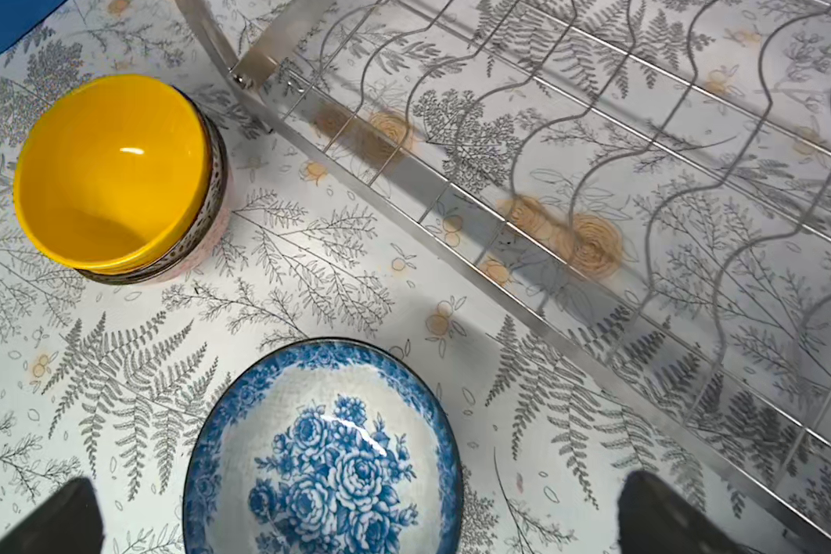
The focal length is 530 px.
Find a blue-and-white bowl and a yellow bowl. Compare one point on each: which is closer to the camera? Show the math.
Blue-and-white bowl: at (325, 476), depth ≈ 26.7 cm
Yellow bowl: at (110, 173), depth ≈ 34.4 cm
Comparison: 26.7 < 34.4
Answer: blue-and-white bowl
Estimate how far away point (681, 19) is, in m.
0.359
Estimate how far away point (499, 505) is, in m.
0.273
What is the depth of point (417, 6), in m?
0.410
